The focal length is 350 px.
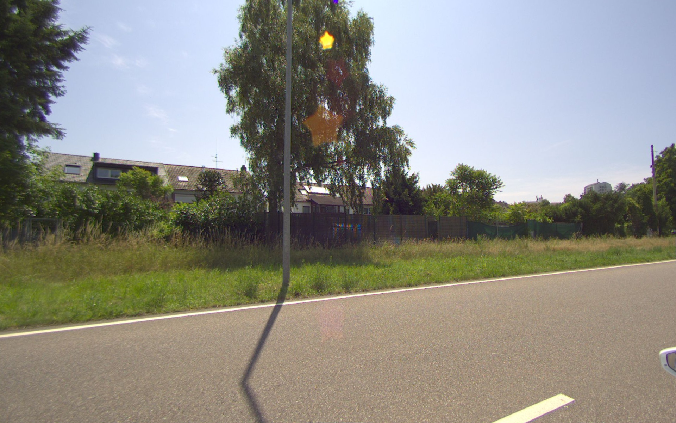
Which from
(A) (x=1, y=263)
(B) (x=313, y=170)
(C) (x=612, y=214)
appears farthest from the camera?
(C) (x=612, y=214)

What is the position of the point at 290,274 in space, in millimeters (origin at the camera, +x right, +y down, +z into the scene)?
(-1149, 1340, 8017)

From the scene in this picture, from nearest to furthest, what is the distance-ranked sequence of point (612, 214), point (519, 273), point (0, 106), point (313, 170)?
point (519, 273), point (0, 106), point (313, 170), point (612, 214)

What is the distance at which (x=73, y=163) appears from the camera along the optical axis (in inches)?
1592

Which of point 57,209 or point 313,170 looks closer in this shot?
point 57,209

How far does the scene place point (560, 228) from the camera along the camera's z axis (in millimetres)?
31295

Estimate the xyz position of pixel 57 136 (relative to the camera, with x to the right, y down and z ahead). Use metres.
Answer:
(-13.90, -3.66, 17.02)

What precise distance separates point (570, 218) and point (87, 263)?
3706cm

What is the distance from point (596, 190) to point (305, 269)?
122ft

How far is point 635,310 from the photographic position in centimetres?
585

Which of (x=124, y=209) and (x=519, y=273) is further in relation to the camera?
(x=124, y=209)

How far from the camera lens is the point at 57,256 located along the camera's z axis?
820 cm

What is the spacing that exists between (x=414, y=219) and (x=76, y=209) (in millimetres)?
18161

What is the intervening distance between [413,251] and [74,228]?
14.0m

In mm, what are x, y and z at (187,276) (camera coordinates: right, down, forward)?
(-3458, 1366, 7839)

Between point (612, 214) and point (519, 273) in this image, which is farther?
point (612, 214)

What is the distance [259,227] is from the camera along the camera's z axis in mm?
18075

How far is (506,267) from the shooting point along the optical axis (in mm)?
10446

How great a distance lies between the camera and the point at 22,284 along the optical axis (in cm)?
645

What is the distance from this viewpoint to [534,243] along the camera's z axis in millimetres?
17909

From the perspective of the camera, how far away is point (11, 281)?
693cm

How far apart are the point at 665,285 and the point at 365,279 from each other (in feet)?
23.0

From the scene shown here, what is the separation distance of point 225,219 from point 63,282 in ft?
33.7
